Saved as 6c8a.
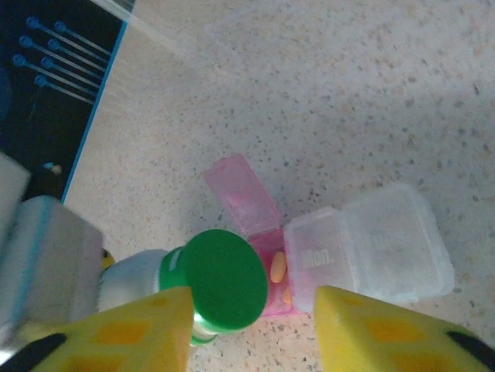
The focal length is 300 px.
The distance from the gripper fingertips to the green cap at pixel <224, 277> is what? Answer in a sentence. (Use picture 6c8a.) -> I'd put it at 0.8 inches.
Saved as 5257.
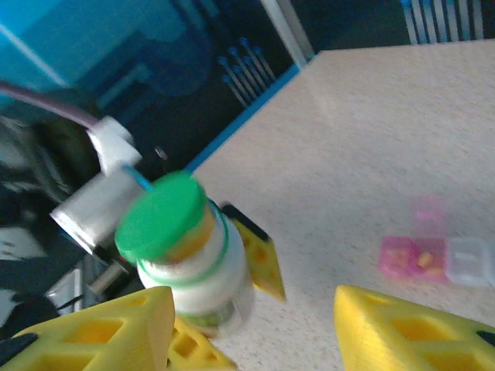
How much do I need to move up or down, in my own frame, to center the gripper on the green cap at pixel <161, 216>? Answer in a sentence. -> It's 0.5 inches up.
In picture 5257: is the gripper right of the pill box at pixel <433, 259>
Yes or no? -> No
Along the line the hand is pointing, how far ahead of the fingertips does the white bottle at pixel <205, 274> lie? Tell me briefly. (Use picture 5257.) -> Close to 1.0 inches.
